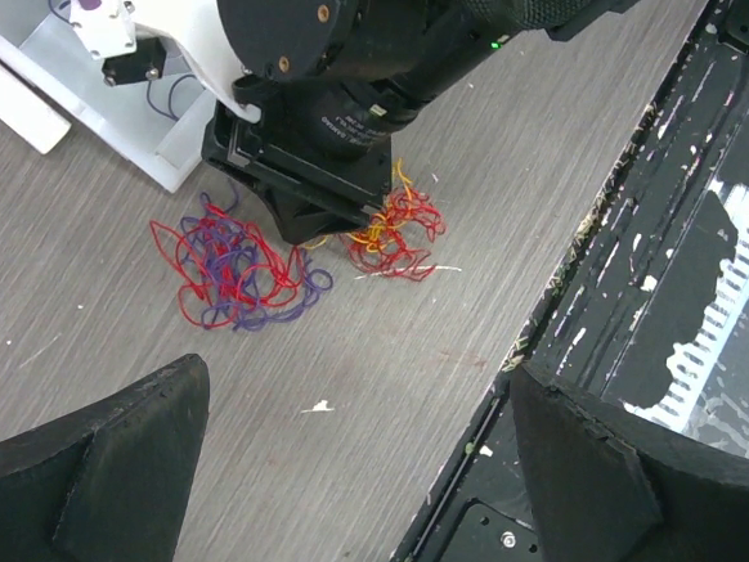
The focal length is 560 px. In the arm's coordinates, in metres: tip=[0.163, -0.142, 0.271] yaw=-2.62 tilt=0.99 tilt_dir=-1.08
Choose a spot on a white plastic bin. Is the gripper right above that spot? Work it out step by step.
White plastic bin: pixel (4, 16)
Going straight down, the gripper lands at: (351, 363)
Offset right in the image ≈ -0.240 m
Offset up in the image ≈ 0.241 m
Image right, in the arm's axes = (cos(yaw), sin(yaw)) = (cos(-2.62), sin(-2.62)) = (-0.867, -0.498)
Image up, in the arm's axes = (-sin(yaw), cos(yaw)) = (0.498, -0.867)
Move = offset right × image right + offset up × image up = -0.240 × (-0.867, -0.498) + 0.241 × (0.498, -0.867) = (0.328, -0.089) m
Target = tip + move = (0.163, -0.142) + (0.328, -0.089) = (0.491, -0.231) m
Distance to move = √(0.328² + (-0.089)²) = 0.340 m
Lined up (within 0.02 m)? 0.340 ≥ 0.02, so no
